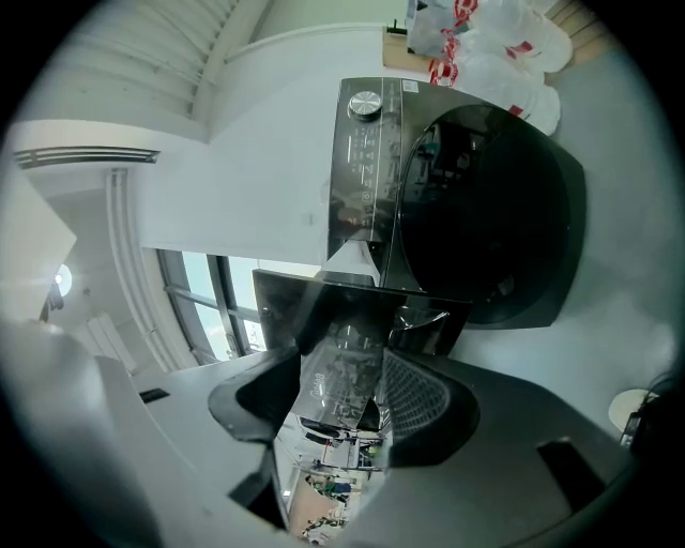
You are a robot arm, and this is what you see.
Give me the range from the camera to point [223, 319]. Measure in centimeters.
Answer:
208.7 cm
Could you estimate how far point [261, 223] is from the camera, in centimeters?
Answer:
128.6 cm
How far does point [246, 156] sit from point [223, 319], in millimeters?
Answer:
2209 mm
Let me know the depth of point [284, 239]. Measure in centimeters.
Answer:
130.8 cm
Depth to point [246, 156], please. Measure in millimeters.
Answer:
1106 mm
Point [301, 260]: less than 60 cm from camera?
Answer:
no
